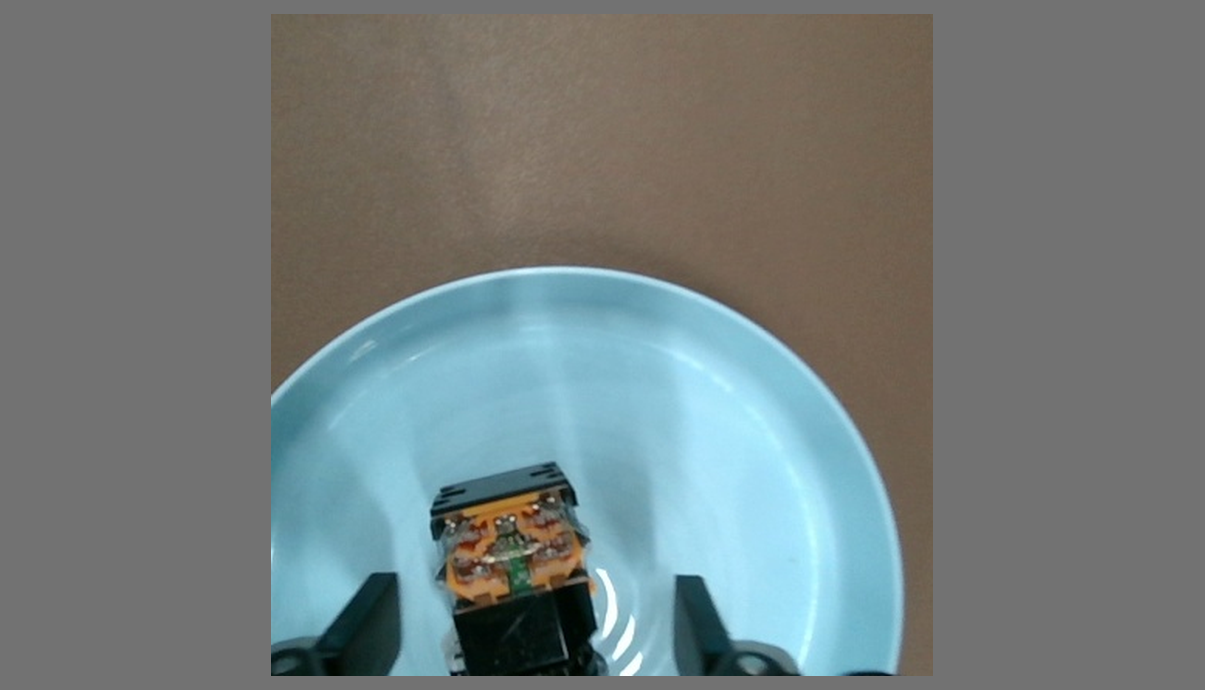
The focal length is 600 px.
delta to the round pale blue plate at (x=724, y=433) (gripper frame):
Right 2.1 inches, up 2.0 inches and forward 0.5 inches.
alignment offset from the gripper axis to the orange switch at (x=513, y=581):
Left 0.1 inches and up 0.8 inches.
